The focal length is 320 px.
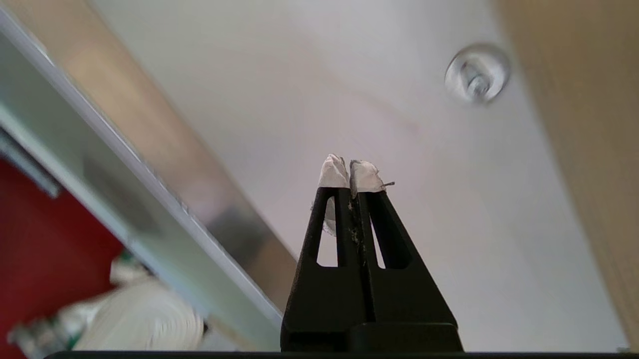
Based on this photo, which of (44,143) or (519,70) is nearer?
(519,70)

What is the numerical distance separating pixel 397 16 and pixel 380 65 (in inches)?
1.92

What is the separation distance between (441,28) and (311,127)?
17.8 cm

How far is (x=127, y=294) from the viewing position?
24.08 inches

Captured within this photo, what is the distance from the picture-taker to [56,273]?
0.633 meters

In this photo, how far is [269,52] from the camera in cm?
37.1

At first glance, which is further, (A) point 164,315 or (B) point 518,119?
(A) point 164,315

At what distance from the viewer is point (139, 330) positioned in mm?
609

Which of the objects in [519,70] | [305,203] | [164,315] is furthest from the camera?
[164,315]

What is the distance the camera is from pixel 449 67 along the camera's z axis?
317mm

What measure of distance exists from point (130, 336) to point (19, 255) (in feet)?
0.854

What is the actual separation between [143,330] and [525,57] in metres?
0.738

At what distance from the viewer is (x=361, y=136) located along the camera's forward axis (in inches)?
15.21

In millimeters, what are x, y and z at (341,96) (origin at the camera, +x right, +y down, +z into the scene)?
(24, -96, 370)

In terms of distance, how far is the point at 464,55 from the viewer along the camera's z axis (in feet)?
1.008

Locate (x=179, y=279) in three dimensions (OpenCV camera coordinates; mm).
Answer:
(-284, 200, 648)

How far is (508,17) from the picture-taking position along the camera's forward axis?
28.0 centimetres
